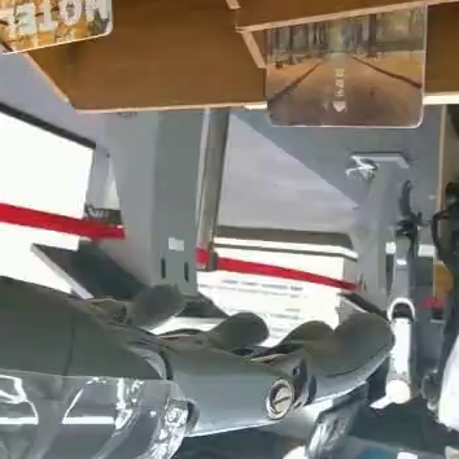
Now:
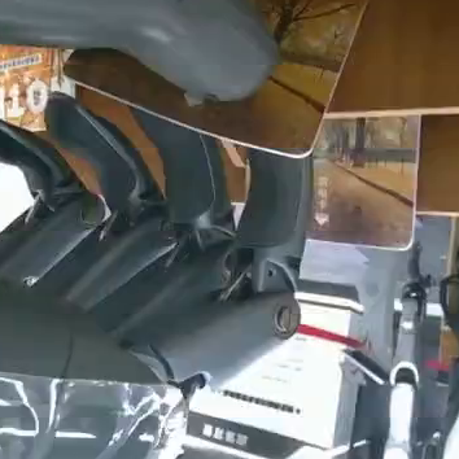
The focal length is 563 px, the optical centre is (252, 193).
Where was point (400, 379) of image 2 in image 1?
[396, 314]
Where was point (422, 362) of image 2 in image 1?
[416, 298]
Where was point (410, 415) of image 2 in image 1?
[408, 348]
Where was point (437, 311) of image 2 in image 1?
[428, 251]
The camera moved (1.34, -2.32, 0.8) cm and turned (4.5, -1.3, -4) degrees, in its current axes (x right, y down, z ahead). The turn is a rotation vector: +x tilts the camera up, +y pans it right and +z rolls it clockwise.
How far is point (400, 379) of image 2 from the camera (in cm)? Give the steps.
Match in image 1: (396, 314)
Lens distortion: small
Without the rotation = (396, 314) rotated by (-4.5, 1.3, 4) degrees = (402, 373)
Disparity in y = 373 - 379 = -6 px, too small to triangulate
Estimated depth ~ 193.5 cm
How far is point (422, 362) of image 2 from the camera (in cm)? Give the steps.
Match in image 1: (416, 298)
Lens distortion: small
Without the rotation = (416, 298) rotated by (-4.5, 1.3, 4) degrees = (424, 357)
Disparity in y = 357 - 362 = -5 px, too small to triangulate
Estimated depth ~ 198.0 cm
